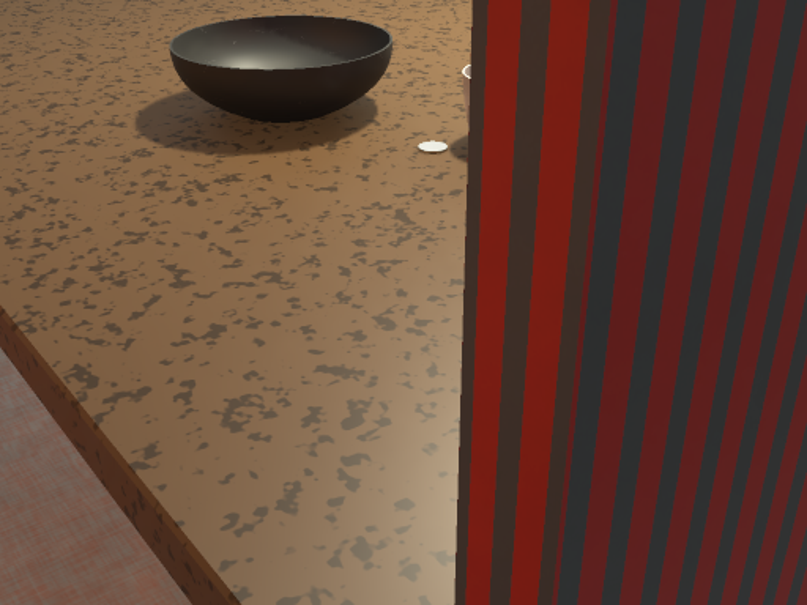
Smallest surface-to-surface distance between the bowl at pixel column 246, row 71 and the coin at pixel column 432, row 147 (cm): 6.1 centimeters
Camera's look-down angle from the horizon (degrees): 29 degrees
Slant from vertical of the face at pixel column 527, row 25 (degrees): 0 degrees
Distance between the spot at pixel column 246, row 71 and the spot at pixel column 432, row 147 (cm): 12.7 centimeters
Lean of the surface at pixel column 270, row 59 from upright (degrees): 46 degrees
